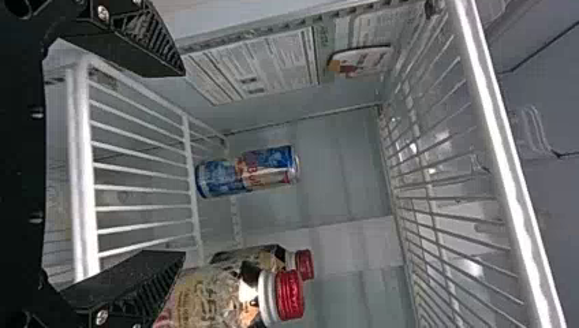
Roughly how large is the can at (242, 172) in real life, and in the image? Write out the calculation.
Physical size ≈ 13.0 cm
Opposite edges: (197, 181), (296, 162)
Size in the image = √((296 − 197)² + (181 − 162)²) = 101 px
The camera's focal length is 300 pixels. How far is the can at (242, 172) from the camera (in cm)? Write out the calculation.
Depth = focal length × physical size ÷ size in the image = 300 × 13.0 ÷ 101 = 38.6 cm
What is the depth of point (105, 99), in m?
0.262
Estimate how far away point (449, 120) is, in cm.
25.6
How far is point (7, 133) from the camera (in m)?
0.073
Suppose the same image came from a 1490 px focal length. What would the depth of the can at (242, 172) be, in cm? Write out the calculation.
Depth = focal length × physical size ÷ size in the image = 1490 × 13.0 ÷ 101 = 191.8 cm
